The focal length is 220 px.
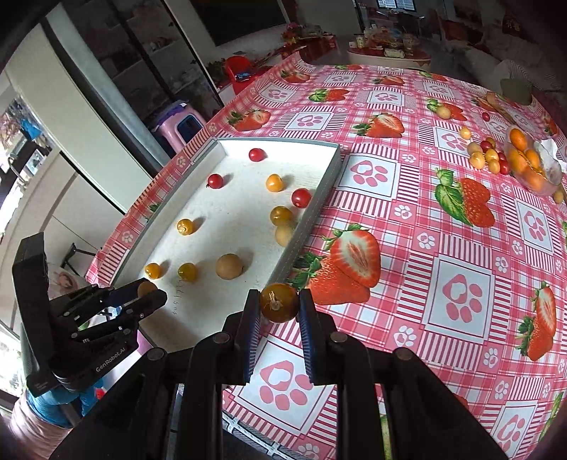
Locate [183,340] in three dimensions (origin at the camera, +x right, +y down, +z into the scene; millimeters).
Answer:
(-99, 104, 198)

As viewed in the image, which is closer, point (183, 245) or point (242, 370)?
point (242, 370)

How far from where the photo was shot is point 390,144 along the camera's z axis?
0.255 metres

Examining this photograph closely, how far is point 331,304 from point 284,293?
0.275 ft

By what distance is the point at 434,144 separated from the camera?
9.16 inches

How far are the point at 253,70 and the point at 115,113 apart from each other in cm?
145.7

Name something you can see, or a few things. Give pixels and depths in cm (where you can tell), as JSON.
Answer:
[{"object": "clear bowl", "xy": [551, 170]}, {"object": "yellow-orange fruit", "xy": [279, 303], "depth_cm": 11.1}, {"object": "desk", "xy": [461, 283], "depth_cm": 14.5}]

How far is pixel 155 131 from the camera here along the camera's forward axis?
1103 mm

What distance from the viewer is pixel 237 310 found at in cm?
20.0

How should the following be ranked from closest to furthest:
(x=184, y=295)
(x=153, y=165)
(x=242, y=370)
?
1. (x=242, y=370)
2. (x=184, y=295)
3. (x=153, y=165)

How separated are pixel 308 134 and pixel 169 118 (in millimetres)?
1235

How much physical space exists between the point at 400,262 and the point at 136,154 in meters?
1.381

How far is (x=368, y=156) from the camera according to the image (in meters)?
0.252

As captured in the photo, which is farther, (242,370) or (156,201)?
(156,201)

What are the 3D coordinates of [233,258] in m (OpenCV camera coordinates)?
(-0.042, 0.016, 0.207)

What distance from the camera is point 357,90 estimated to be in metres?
0.370

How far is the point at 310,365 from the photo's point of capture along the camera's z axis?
0.220 feet

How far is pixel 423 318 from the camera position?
0.145 meters
